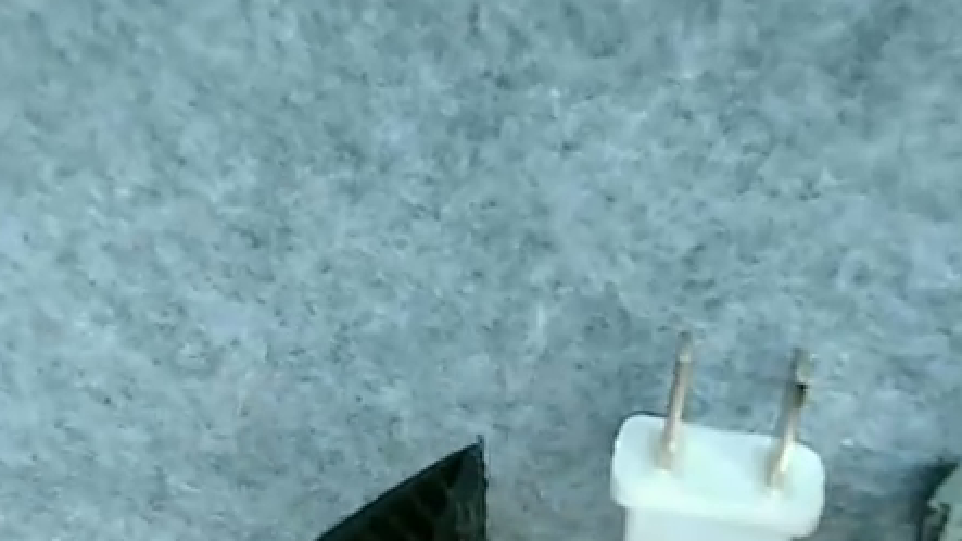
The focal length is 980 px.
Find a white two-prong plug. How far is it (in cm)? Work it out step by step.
Location: (717, 500)
Endpoints: (627, 523), (825, 495)
Apparent size = sqrt((825 - 627)^2 + (523 - 495)^2) = 200 px
Actual size: about 2.3 cm
Depth = focal length * actual size / apparent size = 980 * 2.3 / 200 = 11.3 cm
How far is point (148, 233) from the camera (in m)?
0.126
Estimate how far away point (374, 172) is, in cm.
11.0
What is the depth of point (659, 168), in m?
0.099
